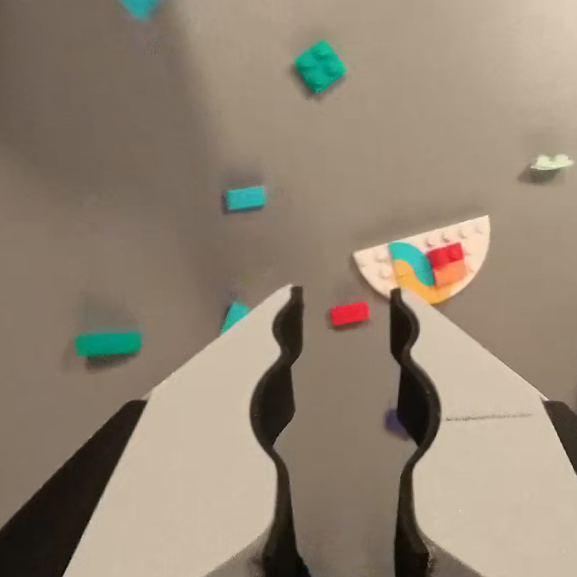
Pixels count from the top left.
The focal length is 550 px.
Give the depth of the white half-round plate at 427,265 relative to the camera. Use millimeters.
247 millimeters

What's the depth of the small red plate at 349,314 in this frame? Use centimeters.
24.8 centimeters

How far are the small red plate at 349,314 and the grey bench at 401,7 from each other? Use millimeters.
134 millimeters

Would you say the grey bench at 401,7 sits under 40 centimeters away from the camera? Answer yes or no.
yes

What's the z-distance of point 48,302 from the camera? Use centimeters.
25.4 centimeters

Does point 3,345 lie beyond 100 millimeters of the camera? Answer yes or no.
yes

